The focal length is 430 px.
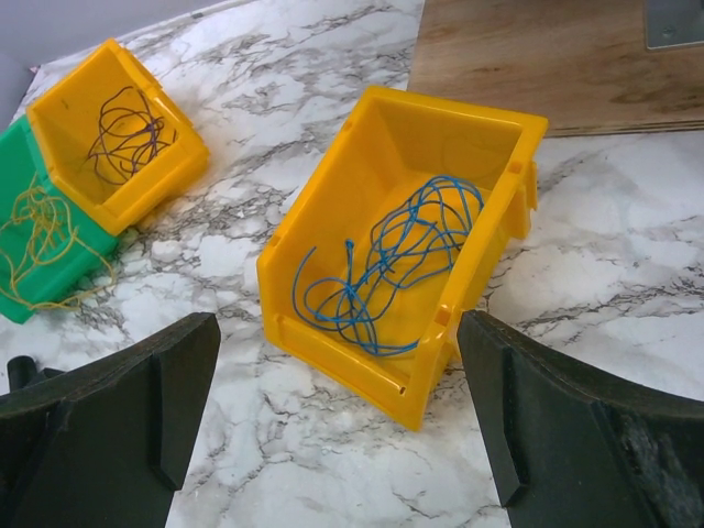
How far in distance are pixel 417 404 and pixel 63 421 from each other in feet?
0.595

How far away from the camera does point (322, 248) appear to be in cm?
28.9

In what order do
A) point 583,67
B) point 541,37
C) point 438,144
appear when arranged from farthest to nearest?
point 541,37 → point 583,67 → point 438,144

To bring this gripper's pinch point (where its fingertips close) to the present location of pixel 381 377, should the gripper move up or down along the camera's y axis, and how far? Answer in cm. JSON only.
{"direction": "down", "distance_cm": 4.1}

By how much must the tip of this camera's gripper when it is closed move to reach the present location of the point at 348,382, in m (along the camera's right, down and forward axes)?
(0.002, 0.050, 0.109)

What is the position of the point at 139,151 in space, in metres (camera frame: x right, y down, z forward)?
(-0.238, -0.127, 0.472)

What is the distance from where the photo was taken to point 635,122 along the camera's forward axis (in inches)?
11.06

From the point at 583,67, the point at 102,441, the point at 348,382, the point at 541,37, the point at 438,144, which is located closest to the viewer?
the point at 102,441

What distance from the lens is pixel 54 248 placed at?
0.392 m

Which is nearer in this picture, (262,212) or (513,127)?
(513,127)

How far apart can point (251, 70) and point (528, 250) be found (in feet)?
1.172

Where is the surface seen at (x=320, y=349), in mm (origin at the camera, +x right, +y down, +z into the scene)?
(-21, 51, 265)

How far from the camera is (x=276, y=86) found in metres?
0.443

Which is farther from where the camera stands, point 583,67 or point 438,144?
point 583,67

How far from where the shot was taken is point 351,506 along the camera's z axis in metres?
0.260

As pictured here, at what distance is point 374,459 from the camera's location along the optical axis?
10.49 inches

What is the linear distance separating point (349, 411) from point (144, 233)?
27.9 centimetres

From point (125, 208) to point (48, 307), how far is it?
0.140 m

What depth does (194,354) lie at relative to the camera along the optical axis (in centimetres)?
12.7

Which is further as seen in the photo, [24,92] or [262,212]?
[24,92]

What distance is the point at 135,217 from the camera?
15.73 inches

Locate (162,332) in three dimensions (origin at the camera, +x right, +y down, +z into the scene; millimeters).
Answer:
(-54, 19, 120)

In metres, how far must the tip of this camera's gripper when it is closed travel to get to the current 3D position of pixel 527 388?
0.071

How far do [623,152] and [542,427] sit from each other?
0.269 meters

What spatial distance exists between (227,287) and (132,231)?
0.484ft

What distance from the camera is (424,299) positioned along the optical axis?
11.48 inches

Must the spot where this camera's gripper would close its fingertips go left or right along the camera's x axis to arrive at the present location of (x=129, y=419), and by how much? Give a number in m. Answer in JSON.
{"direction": "left", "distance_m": 0.042}
